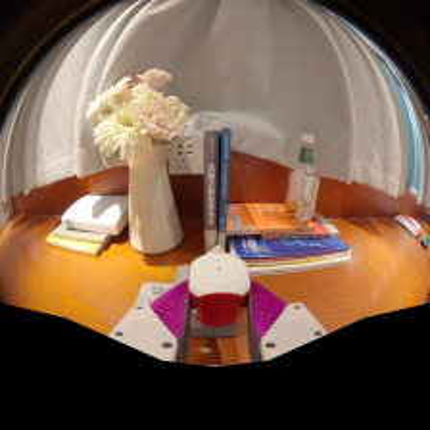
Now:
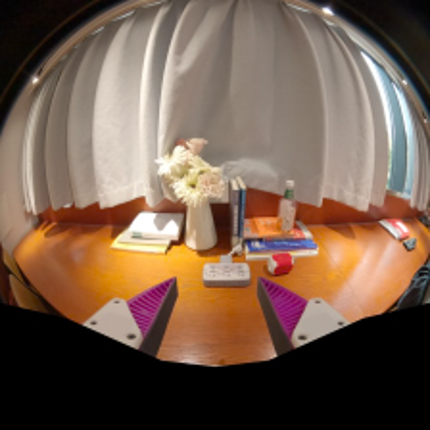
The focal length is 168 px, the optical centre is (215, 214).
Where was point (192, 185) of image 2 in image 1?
[127, 122]
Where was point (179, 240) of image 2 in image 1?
[121, 236]
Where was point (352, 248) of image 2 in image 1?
[383, 248]
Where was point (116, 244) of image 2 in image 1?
[50, 238]
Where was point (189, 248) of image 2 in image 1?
[133, 250]
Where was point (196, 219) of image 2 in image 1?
[141, 196]
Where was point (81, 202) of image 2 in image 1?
[28, 183]
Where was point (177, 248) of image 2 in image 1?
[117, 249]
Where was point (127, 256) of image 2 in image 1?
[56, 254]
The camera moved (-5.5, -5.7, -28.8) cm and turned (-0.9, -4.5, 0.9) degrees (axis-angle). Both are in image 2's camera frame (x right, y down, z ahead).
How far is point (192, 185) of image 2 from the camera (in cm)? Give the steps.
In image 1: (127, 122)
Lens distortion: too large to triangulate
Estimated depth ≈ 50.4 cm
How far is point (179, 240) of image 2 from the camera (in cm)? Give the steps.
In image 1: (121, 236)
Lens distortion: too large to triangulate
Estimated depth ≈ 70.3 cm
